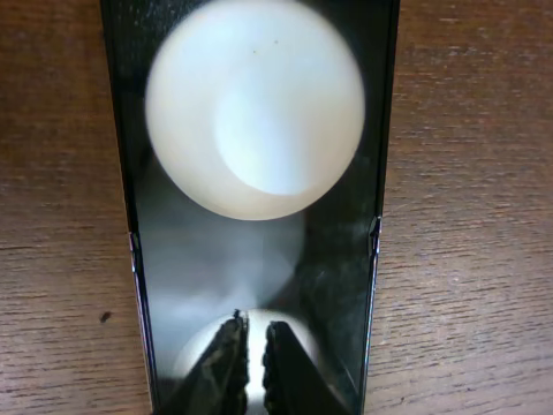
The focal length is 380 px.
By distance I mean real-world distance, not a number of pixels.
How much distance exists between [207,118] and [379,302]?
0.278ft

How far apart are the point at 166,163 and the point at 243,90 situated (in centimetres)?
2.7

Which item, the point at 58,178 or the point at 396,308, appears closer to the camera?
the point at 58,178

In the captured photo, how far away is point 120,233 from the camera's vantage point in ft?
0.355

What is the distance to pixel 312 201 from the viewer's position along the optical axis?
0.348 feet

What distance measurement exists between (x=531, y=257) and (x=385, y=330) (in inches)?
2.32

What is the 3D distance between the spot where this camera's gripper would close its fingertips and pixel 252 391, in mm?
34

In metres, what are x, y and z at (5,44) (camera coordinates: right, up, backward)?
(-0.067, 0.041, -0.090)

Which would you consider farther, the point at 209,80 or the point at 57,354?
the point at 57,354

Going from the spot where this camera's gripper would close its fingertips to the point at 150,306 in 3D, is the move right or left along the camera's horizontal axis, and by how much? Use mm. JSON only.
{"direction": "left", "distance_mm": 33}

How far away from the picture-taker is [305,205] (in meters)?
0.106

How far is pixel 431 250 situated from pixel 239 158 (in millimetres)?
74

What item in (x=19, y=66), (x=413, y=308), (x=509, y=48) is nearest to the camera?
(x=19, y=66)

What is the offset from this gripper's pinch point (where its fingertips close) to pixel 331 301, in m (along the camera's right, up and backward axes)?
(0.022, 0.004, -0.024)

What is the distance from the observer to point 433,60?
110 mm

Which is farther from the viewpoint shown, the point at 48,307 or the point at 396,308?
the point at 396,308

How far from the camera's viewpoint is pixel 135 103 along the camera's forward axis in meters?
0.092

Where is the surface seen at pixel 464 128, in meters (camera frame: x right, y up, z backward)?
(0.058, 0.025, -0.118)

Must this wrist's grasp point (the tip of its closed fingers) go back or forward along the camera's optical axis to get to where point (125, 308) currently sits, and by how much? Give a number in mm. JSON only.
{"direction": "forward", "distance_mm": 20}

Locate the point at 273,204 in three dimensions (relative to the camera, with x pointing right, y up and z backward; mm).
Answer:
(-1, 1, -104)

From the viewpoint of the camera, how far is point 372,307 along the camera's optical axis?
128 mm

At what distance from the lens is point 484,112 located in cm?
11.8

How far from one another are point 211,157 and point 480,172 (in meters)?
0.087

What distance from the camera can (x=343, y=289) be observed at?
4.67 inches

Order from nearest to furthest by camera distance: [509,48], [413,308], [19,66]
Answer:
[19,66] < [509,48] < [413,308]

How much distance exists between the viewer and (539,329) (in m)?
0.147
